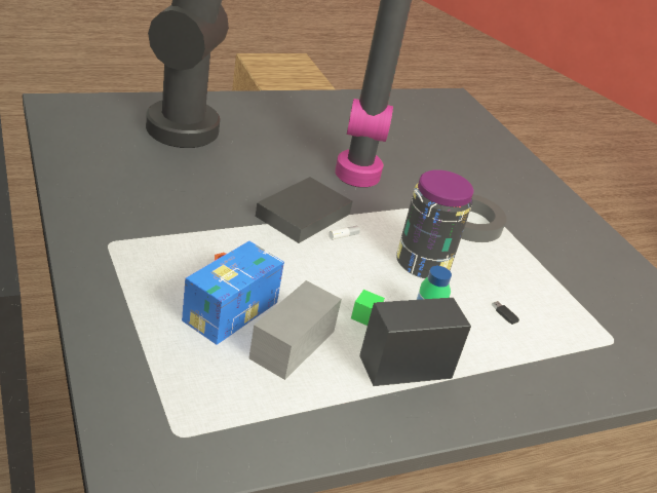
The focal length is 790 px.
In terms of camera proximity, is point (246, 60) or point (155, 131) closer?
point (155, 131)

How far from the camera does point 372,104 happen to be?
4.307ft

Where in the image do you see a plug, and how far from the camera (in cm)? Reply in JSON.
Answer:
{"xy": [505, 312], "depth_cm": 115.7}

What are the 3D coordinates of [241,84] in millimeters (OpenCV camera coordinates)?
(-266, -496, 2424)

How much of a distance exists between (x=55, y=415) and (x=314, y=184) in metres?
0.865

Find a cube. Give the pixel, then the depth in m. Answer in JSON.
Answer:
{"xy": [364, 306], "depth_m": 1.077}

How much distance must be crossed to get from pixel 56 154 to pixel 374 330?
2.150 feet

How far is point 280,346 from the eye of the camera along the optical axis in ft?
3.149

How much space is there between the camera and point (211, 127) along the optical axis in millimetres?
1406

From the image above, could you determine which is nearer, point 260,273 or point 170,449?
point 170,449

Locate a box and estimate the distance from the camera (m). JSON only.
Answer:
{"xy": [303, 210], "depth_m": 1.249}

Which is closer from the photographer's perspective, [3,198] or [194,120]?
[3,198]

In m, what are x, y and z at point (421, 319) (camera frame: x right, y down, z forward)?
(0.114, 0.090, 0.974)

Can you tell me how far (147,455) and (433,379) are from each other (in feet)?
1.237

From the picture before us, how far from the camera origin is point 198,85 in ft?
4.473

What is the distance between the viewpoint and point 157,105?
1.435 meters

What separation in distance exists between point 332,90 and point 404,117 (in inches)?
6.73

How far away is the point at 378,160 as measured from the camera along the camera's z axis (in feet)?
4.612

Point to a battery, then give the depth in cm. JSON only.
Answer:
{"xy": [344, 232], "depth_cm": 124.6}

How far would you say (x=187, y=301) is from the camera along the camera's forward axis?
1.011 meters

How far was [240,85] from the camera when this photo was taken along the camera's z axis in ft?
7.987
